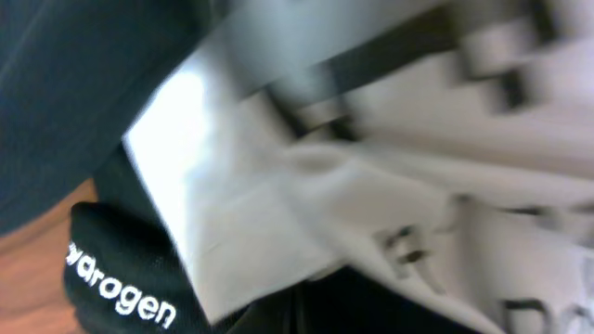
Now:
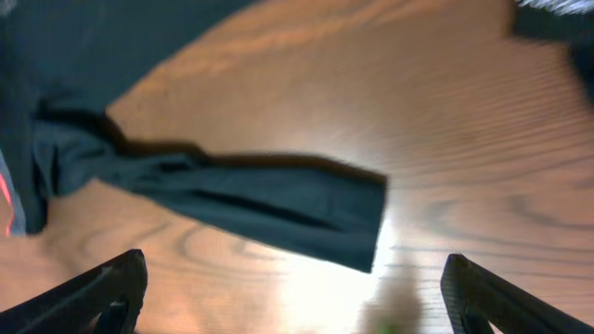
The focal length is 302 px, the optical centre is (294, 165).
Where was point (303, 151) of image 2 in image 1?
out of view
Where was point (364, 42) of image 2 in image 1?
out of view
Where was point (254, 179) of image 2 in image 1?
out of view
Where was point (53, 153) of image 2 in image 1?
out of view
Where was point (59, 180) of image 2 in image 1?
out of view
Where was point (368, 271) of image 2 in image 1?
out of view
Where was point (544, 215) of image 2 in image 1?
out of view
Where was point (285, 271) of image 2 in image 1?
out of view
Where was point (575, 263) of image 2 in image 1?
out of view
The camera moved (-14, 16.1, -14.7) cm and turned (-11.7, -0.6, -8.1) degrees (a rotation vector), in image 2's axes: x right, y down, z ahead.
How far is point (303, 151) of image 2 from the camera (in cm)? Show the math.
Same point in image 1: out of view, so can't triangulate
Estimated depth: about 33.2 cm
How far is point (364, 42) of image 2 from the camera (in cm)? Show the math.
Same point in image 1: out of view, so can't triangulate
Estimated depth: about 28.5 cm
